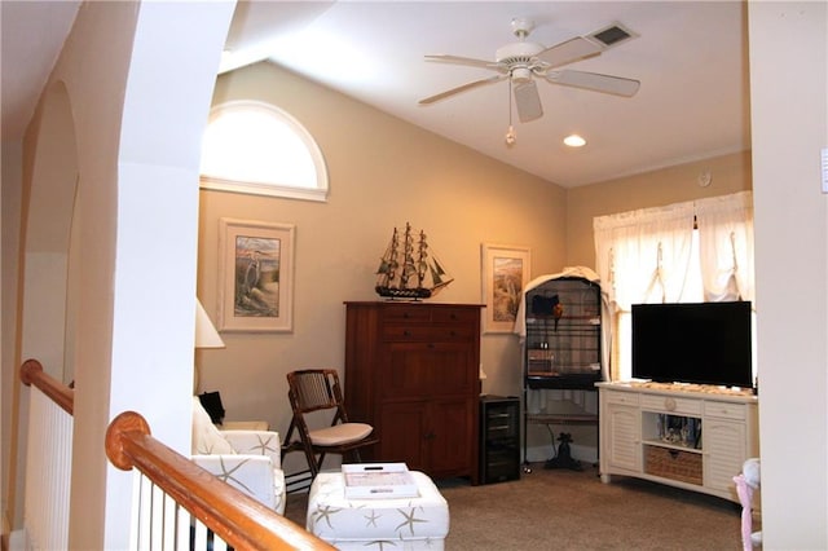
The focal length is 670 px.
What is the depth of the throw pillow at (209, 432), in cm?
319.7
